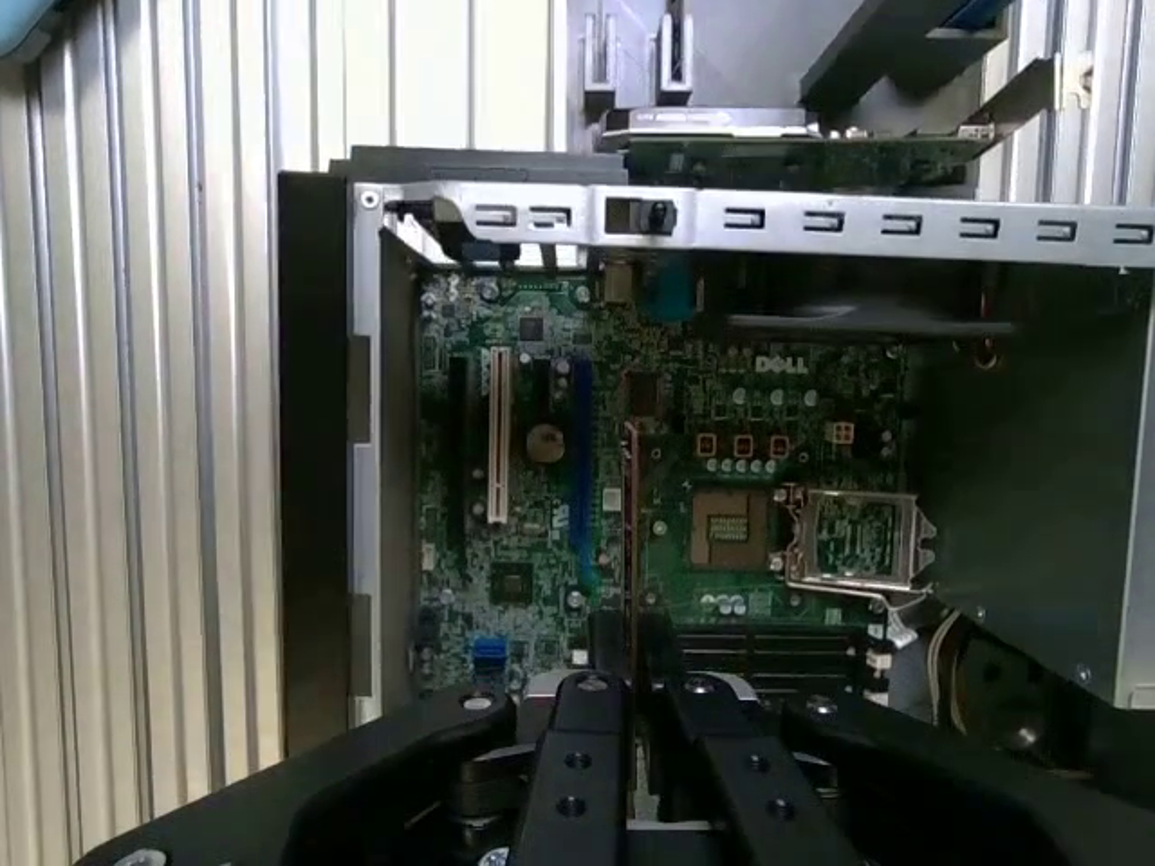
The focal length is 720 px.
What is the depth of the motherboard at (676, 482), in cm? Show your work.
Physical size ≈ 24.5 cm
Opposite edges: (419, 478), (900, 487)
Size in pixels = √((900 - 419)² + (487 - 478)²) = 481 px
Distance from the camera = focal length · physical size / size in pixels = 720 · 24.5 / 481 = 36.7 cm
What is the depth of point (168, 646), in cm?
38.0
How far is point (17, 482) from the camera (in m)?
0.372
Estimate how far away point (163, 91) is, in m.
0.353
